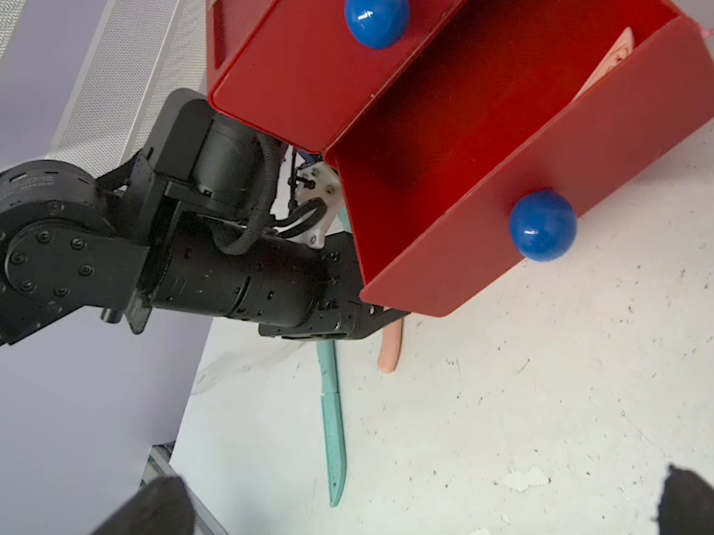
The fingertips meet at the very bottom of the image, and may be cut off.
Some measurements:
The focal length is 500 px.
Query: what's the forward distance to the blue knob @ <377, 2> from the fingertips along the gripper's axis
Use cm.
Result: Something like 18.0 centimeters.
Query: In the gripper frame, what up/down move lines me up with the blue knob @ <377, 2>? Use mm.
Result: The gripper should go 68 millimeters up.
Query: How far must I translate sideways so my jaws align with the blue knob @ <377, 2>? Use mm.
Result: Probably 19 millimeters to the left.
